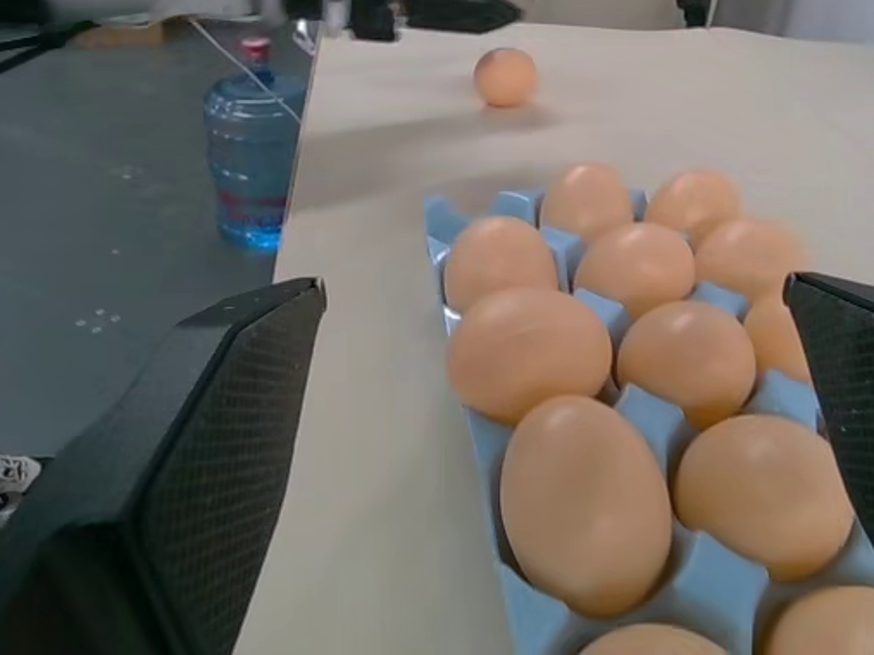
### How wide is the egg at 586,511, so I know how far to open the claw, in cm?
4.0 cm

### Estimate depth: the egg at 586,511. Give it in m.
0.154 m

